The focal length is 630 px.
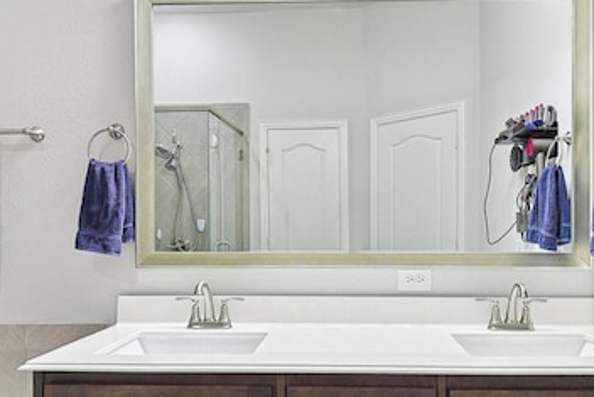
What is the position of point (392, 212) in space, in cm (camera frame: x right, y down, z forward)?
(32, 5, 205)

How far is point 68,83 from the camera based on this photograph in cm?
218

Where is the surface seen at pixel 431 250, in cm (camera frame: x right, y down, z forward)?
(44, 17, 203)

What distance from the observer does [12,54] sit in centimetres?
220

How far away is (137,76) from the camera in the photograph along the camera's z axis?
83.9 inches

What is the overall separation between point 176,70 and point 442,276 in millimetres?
1121

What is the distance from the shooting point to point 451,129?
2029mm

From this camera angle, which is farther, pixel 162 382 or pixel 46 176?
pixel 46 176

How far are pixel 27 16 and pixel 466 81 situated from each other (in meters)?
1.48

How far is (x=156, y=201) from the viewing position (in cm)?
214

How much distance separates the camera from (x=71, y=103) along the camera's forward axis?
2181 mm

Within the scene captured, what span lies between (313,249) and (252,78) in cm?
60

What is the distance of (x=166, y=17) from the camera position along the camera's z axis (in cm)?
215

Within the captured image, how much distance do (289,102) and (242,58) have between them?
0.22 metres

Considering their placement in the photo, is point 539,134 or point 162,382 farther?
point 539,134

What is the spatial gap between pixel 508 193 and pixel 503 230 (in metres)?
0.12

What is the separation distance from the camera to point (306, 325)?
6.64 ft

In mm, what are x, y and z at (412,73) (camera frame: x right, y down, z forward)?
(383, -409, 2063)

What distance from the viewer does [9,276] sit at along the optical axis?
217 cm

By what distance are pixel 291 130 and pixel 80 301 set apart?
913mm
